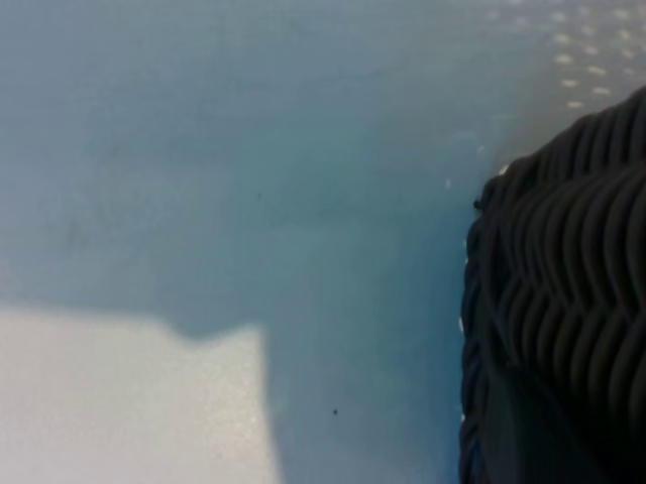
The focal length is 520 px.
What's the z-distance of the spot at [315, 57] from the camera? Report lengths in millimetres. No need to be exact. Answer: 120 mm from the camera.
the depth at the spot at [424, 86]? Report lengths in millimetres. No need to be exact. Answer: About 131 mm.
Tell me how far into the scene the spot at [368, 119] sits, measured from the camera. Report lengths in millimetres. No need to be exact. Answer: Maybe 128 mm.
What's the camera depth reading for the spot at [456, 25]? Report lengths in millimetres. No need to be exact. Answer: About 130 mm from the camera.
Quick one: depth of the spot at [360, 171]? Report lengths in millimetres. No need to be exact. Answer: The camera is 131 mm from the spot at [360, 171].
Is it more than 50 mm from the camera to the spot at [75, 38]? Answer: yes
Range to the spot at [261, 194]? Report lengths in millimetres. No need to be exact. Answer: I'd estimate 123 mm.
